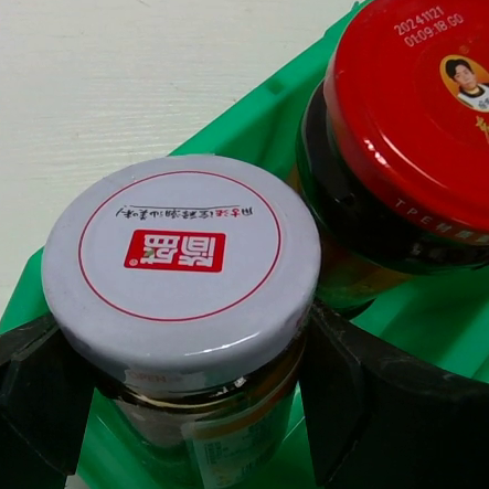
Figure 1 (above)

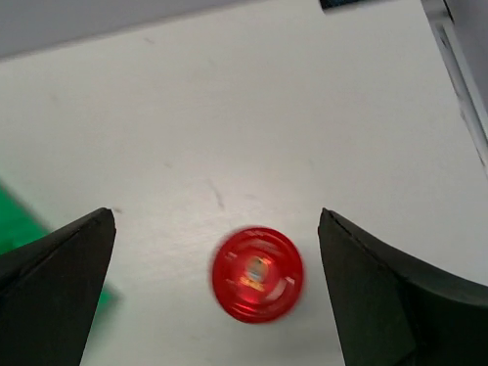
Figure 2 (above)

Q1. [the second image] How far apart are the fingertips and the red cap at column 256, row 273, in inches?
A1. 5.0

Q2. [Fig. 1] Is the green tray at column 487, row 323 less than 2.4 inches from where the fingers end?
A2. nope

